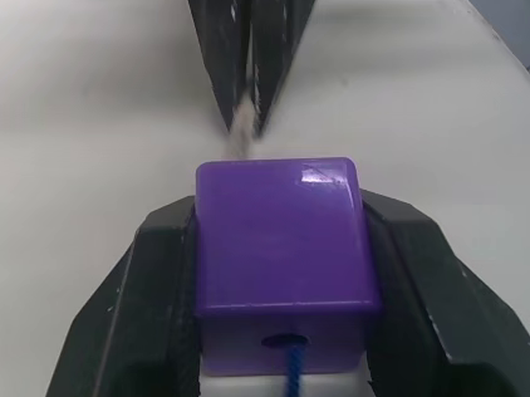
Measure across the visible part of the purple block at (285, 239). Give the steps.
Real size ≈ 3.5 cm
Edge pixels: (283, 160), (290, 360)
Size in the image = sqrt((290 - 283)^2 + (360 - 160)^2) = 200 px
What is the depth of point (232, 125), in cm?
12.3
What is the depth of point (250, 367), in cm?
8.8
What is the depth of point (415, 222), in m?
0.08
